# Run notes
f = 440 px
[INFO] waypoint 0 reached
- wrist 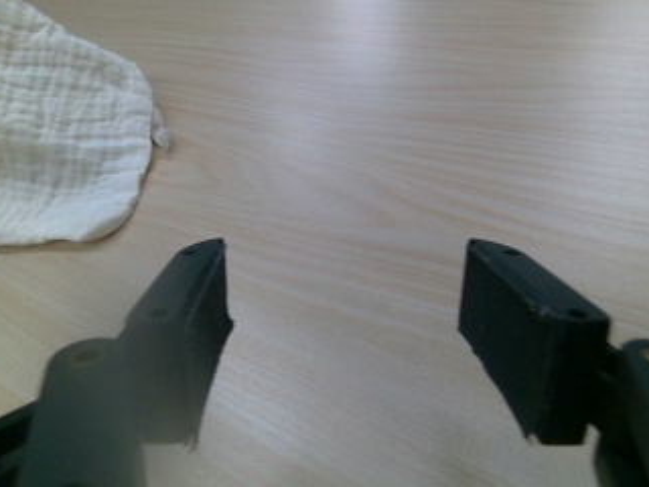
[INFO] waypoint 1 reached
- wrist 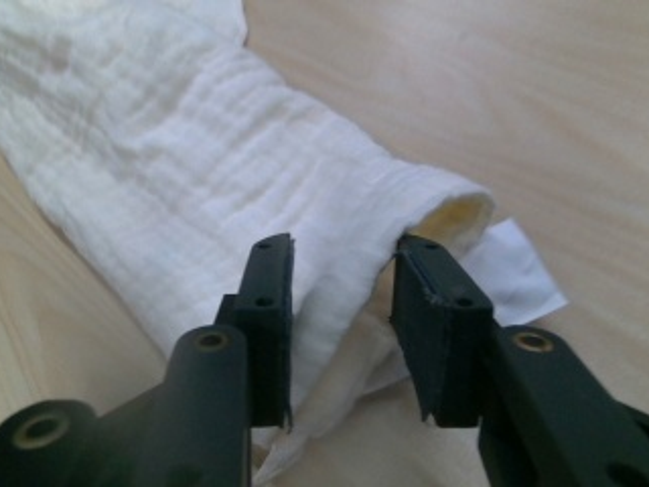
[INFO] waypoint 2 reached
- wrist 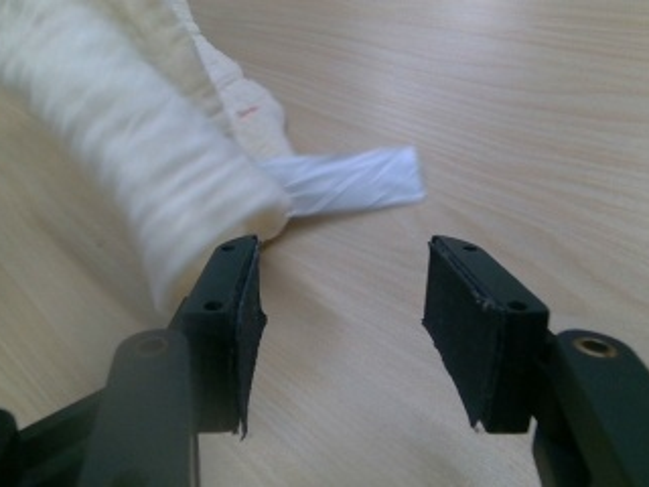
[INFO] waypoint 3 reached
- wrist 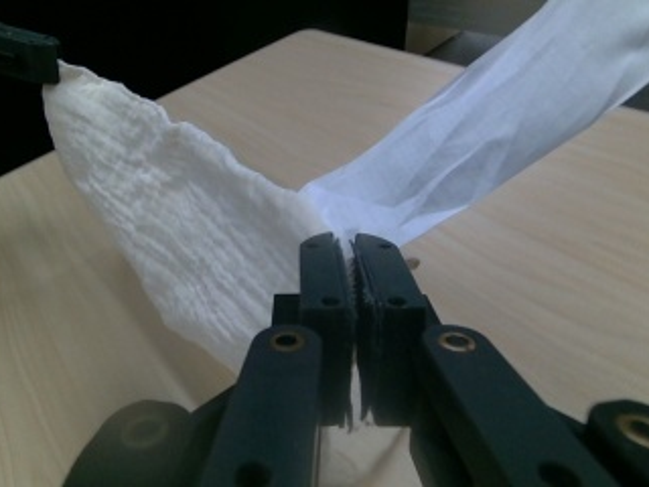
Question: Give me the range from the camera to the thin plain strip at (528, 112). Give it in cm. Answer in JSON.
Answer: {"answer_cm": 16.6}

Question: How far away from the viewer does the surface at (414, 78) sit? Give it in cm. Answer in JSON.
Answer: {"answer_cm": 50.7}

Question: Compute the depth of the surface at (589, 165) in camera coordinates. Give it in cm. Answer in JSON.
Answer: {"answer_cm": 35.8}

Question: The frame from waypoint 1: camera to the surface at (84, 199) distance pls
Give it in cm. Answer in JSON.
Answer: {"answer_cm": 17.8}

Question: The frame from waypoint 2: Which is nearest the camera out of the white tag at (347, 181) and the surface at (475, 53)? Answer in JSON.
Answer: {"answer": "white tag at (347, 181)"}

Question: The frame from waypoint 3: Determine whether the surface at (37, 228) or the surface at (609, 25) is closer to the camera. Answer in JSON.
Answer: {"answer": "surface at (609, 25)"}

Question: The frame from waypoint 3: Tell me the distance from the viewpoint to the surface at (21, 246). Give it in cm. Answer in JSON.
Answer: {"answer_cm": 39.8}

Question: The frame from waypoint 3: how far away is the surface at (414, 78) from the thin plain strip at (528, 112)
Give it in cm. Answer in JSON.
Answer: {"answer_cm": 37.0}

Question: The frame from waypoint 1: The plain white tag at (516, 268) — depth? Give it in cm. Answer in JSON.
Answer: {"answer_cm": 12.5}

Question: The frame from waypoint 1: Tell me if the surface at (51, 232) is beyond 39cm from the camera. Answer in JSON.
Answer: {"answer": false}

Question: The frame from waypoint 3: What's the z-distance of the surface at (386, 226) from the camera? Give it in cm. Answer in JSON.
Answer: {"answer_cm": 15.2}

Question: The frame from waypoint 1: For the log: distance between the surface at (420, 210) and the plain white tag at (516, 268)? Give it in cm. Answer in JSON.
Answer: {"answer_cm": 4.1}

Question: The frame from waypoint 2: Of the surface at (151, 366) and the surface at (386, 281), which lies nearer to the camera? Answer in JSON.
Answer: {"answer": "surface at (151, 366)"}

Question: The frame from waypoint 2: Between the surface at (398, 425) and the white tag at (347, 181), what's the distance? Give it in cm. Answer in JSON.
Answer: {"answer_cm": 11.9}

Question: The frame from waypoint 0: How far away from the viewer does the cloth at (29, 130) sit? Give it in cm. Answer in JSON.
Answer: {"answer_cm": 23.7}

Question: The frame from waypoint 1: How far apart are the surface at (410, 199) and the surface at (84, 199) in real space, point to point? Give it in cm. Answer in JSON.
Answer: {"answer_cm": 14.0}

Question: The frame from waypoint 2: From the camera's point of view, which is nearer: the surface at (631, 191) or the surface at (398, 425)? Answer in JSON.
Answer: {"answer": "surface at (398, 425)"}

